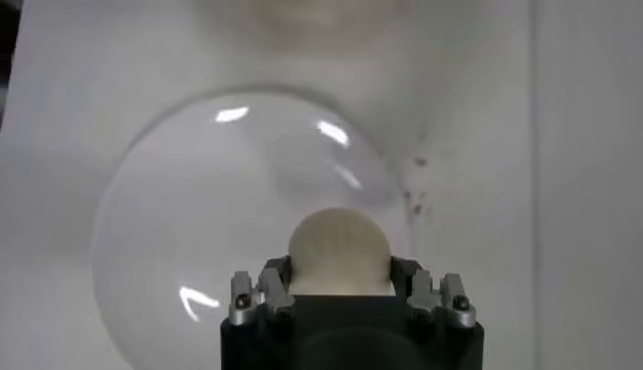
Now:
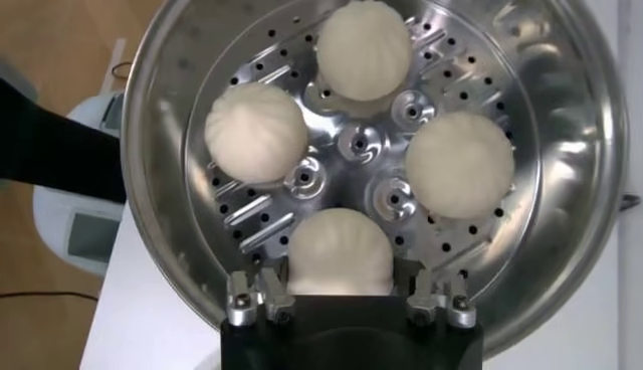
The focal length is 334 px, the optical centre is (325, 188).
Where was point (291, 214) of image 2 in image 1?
out of view
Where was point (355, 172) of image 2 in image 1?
out of view
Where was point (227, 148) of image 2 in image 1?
out of view
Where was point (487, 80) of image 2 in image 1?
out of view
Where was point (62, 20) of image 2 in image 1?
out of view
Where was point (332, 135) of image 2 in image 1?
out of view
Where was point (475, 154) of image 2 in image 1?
out of view
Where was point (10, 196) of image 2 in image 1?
out of view
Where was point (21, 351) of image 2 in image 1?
out of view
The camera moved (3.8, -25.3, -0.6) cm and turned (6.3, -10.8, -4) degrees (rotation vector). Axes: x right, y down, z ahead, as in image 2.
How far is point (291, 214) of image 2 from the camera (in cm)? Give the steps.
In image 1: out of view, so can't triangulate
Depth ≈ 25.8 cm
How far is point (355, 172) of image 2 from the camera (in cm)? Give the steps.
In image 1: out of view, so can't triangulate
Depth ≈ 26.1 cm
